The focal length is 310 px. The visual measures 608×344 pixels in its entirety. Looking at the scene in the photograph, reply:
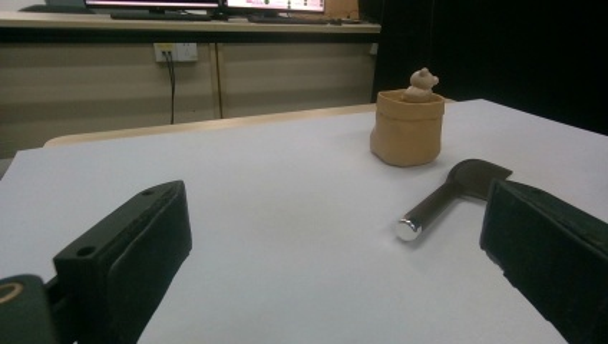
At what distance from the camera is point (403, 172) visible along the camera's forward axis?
0.360m

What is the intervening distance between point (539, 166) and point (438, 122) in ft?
0.517

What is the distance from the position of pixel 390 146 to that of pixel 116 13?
4.924ft

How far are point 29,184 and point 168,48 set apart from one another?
113.3 centimetres

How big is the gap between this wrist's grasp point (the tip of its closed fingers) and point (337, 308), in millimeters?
117

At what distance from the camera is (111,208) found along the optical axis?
275 millimetres

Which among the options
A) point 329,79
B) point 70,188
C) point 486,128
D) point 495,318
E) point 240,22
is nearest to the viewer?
point 495,318

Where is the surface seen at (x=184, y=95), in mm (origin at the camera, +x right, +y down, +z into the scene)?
(-543, -348, 1405)

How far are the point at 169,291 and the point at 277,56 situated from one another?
1.486 meters

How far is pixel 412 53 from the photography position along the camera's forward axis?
1460mm

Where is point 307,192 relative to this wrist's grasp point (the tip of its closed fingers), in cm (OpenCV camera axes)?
(-0.6, 1.3, 20.0)

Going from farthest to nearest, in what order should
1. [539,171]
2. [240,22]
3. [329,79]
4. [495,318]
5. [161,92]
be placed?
1. [329,79]
2. [240,22]
3. [161,92]
4. [539,171]
5. [495,318]

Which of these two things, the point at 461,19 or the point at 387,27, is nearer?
the point at 461,19

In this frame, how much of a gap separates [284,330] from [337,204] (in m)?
0.138

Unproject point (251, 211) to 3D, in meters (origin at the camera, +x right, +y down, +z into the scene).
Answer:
(-0.048, 0.036, 0.282)

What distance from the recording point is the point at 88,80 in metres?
1.220

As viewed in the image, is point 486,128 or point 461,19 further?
point 461,19

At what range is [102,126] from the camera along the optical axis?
51.79 inches

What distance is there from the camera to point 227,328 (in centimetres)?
18.2

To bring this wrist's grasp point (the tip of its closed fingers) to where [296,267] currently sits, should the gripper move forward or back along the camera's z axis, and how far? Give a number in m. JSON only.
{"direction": "forward", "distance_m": 0.112}

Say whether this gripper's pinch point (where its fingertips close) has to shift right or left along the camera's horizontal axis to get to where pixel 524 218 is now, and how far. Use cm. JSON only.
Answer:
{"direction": "right", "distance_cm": 4.5}

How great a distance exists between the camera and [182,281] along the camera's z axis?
21.0cm

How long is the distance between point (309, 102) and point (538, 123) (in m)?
1.293

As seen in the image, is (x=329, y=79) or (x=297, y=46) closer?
(x=297, y=46)

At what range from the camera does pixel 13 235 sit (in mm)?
240

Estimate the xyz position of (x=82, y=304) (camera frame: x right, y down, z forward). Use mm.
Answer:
(-41, 24, 57)

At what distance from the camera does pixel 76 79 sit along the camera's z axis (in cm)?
120.2
